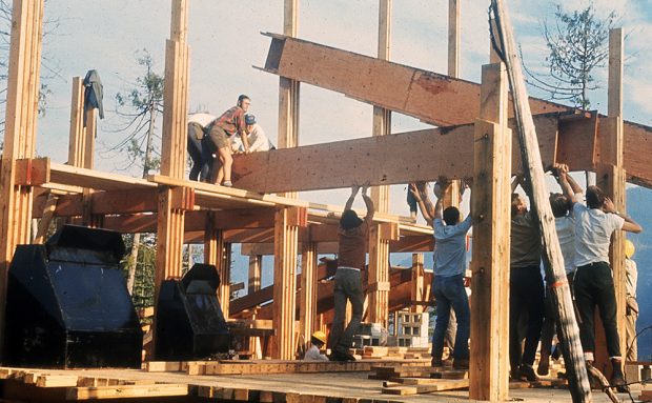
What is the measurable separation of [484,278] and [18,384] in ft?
14.9

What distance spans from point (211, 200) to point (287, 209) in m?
1.16

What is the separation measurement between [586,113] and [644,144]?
3.18 feet

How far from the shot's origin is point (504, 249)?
24.3 feet

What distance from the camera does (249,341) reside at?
17.2m

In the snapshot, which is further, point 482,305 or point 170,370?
point 170,370

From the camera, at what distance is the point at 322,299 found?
62.2 ft

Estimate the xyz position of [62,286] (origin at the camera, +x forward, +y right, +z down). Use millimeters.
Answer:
(11086, -2877, 930)

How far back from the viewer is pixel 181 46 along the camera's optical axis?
13328mm

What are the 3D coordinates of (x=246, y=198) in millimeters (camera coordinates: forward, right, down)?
(13734, -1074, -43)

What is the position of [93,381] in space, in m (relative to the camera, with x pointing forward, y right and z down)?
(7.96, -1.83, 1.41)

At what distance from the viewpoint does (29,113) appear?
11695 millimetres

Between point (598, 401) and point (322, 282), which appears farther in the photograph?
point (322, 282)

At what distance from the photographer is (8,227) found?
11.4 meters

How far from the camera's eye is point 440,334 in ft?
33.9

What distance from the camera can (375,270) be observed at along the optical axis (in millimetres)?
16875

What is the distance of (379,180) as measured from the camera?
10.9 metres

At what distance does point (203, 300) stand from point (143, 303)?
16756 millimetres

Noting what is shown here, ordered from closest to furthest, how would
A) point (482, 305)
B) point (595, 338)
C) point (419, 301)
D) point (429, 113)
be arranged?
point (482, 305), point (595, 338), point (429, 113), point (419, 301)

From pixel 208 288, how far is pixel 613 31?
19.7ft

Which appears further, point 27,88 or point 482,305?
point 27,88

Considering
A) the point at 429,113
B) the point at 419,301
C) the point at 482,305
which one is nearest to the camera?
the point at 482,305

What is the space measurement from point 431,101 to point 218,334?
4.03 m
